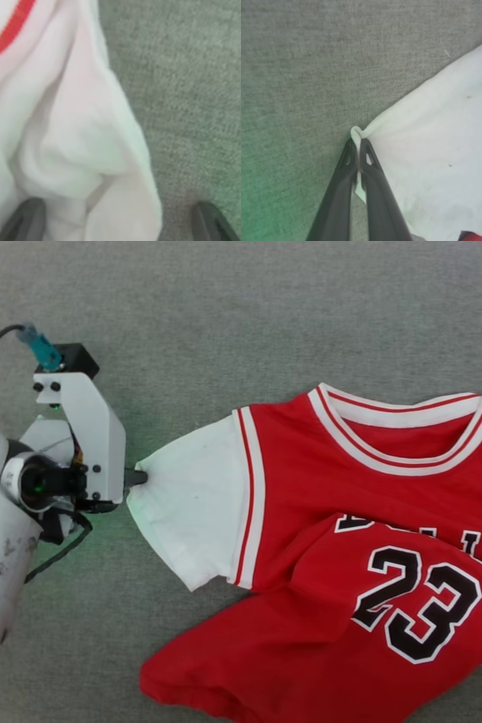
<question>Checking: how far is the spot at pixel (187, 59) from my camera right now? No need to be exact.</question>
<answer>About 4 inches.</answer>
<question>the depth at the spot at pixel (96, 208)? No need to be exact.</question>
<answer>About 3 inches.</answer>
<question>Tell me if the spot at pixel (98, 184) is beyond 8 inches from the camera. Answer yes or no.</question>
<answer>No.</answer>
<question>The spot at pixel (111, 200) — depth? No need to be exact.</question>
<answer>About 3 inches.</answer>
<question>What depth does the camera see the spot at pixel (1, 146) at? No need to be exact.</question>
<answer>About 3 inches.</answer>
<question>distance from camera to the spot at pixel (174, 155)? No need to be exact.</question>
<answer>About 4 inches.</answer>
